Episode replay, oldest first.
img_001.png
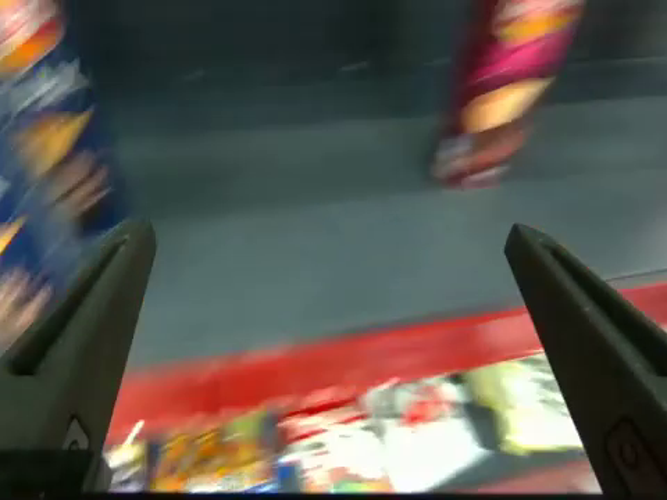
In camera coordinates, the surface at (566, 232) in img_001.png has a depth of 37.8 centimeters.
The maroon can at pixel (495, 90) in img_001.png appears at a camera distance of 37.7 centimeters.
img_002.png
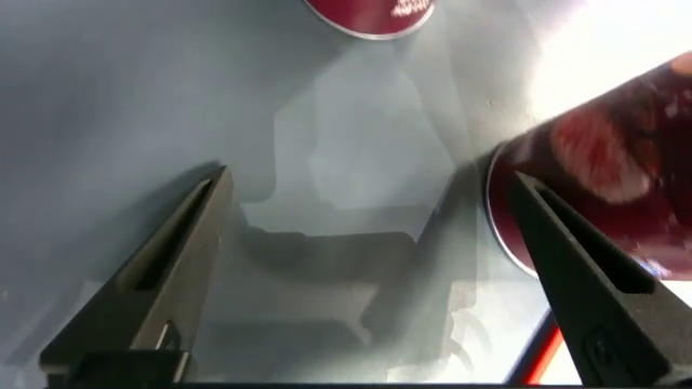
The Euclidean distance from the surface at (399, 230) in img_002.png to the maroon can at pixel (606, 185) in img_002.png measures 6.7 centimeters.
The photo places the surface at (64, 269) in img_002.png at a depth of 11.2 centimeters.
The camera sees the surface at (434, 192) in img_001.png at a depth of 41.0 centimeters.
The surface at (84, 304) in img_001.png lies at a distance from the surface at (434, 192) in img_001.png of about 35.5 centimeters.
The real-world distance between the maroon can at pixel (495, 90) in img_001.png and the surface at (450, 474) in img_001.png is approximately 49.7 centimeters.
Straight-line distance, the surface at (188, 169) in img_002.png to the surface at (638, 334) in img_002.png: 13.1 centimeters.
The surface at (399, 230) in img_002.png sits 13.7 centimeters from the camera.
